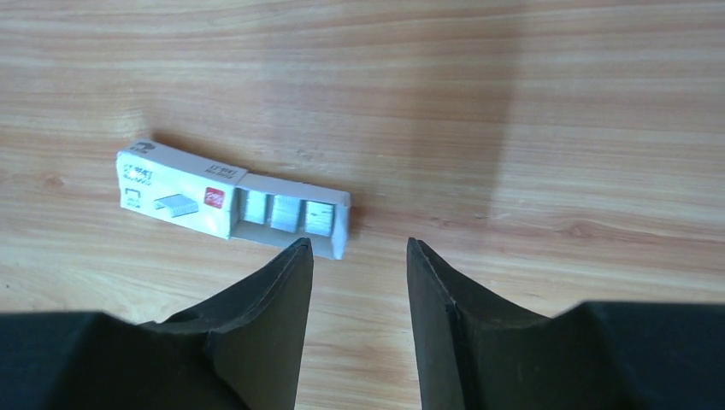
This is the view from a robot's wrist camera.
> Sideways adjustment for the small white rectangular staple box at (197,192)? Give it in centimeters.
About 6.4 centimeters left, I think.
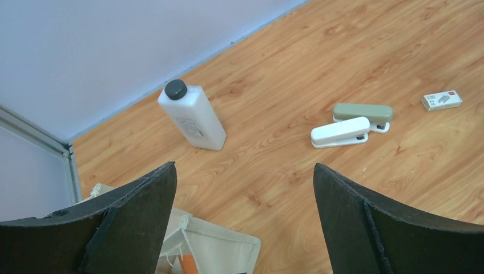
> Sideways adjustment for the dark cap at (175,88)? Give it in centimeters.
About 11.7 centimeters left, I think.
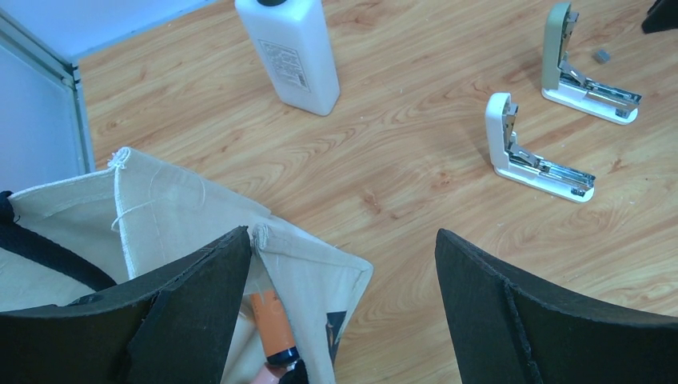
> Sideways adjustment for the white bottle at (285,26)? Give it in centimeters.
About 5.5 centimeters left, I think.
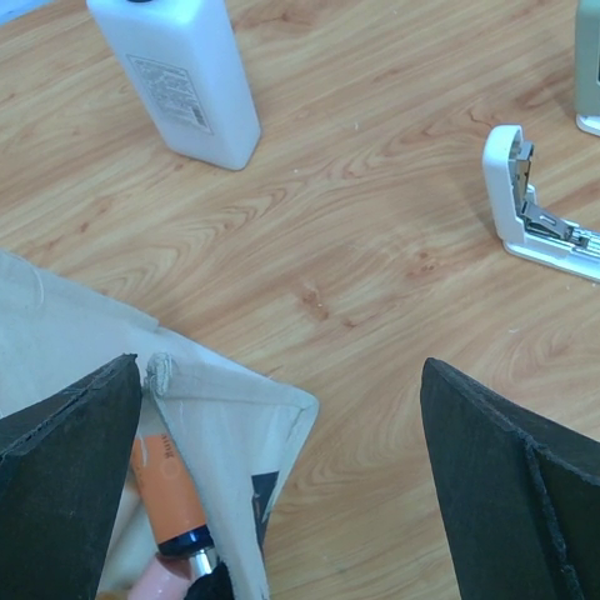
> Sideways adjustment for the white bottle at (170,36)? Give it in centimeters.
About 6.8 centimeters left, I think.
